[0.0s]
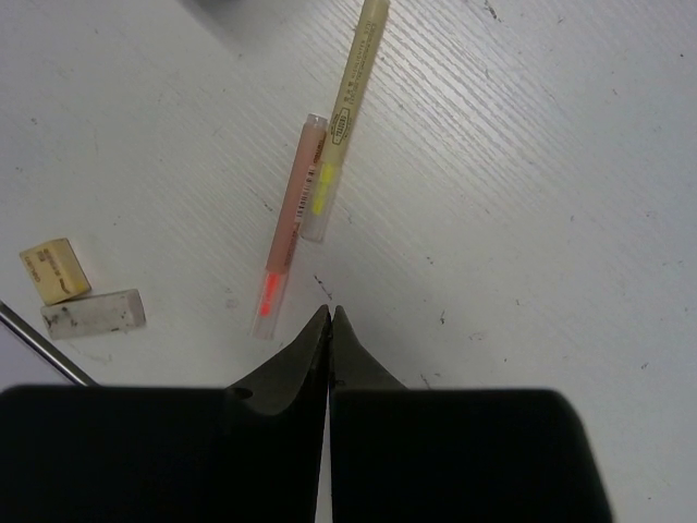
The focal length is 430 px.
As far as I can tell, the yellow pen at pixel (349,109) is 0.201m from the camera.
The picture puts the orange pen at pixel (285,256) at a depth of 0.222m.
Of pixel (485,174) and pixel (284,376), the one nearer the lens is pixel (284,376).
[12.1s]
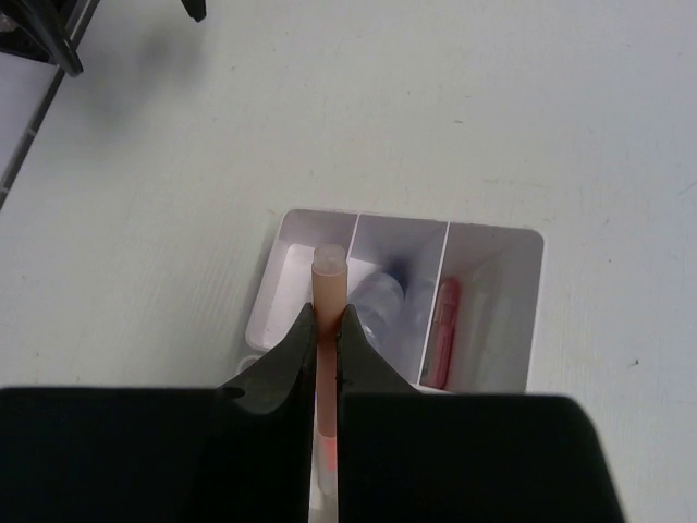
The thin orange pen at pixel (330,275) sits 0.135m from the camera.
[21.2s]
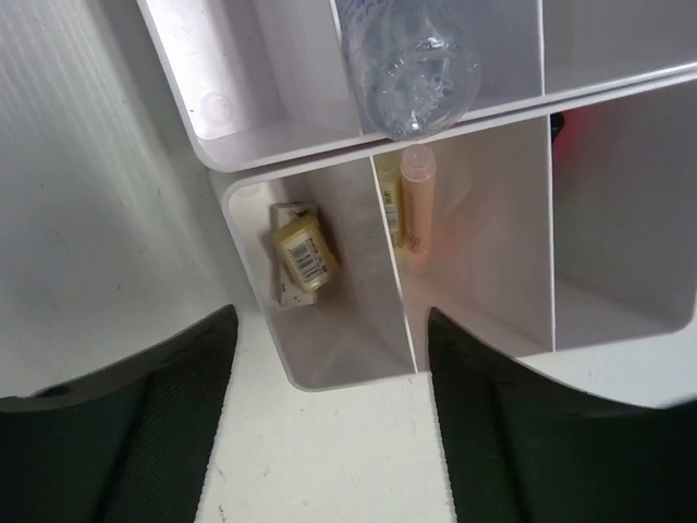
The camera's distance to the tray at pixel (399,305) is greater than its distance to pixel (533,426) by 0.100m.
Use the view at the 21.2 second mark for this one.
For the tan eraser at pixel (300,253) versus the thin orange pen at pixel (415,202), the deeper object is the tan eraser.
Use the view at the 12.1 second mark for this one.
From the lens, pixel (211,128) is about 0.365m away.
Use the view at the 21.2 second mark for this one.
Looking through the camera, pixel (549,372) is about 0.363m away.
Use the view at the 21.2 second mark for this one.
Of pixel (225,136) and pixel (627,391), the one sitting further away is pixel (627,391).
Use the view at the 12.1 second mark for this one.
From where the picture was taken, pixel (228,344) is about 0.323m away.
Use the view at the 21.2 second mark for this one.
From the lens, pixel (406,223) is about 0.181m away.
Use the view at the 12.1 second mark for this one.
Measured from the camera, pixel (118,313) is 0.319m away.
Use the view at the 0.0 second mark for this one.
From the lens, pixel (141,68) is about 0.214m away.
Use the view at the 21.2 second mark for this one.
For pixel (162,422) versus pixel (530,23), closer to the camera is pixel (162,422).
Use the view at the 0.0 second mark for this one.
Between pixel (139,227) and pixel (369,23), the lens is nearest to pixel (369,23).
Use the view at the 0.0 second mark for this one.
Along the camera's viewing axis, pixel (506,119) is 0.203m out.
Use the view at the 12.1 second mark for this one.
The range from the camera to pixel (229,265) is 0.338m.
